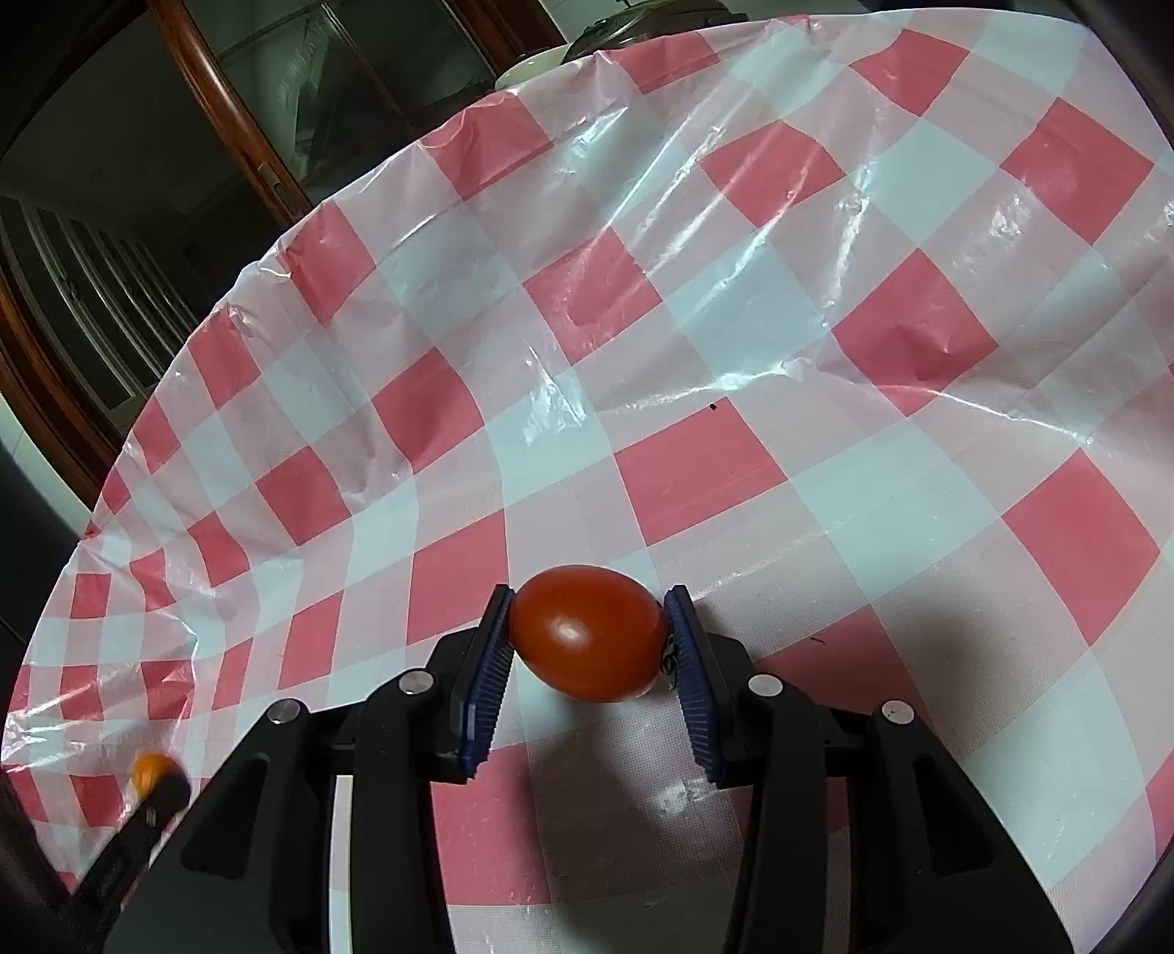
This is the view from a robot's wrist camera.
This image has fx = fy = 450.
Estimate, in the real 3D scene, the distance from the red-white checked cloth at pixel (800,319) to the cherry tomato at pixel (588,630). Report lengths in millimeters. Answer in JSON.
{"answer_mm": 157}

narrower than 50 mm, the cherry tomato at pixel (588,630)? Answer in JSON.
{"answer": true}

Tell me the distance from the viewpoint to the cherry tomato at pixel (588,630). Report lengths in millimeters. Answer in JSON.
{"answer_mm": 99}

